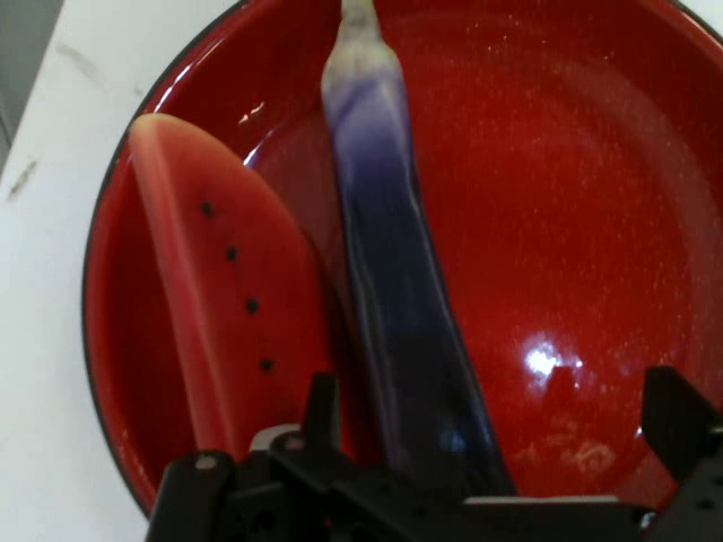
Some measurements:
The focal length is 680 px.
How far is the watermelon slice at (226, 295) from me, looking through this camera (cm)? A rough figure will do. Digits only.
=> 20
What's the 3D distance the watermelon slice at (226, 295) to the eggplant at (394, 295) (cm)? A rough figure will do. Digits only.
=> 6
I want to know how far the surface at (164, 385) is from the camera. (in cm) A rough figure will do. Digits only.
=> 25
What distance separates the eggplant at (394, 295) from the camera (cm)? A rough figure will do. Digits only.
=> 22
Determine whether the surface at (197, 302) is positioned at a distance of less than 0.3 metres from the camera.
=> yes
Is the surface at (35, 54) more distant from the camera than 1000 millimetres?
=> no
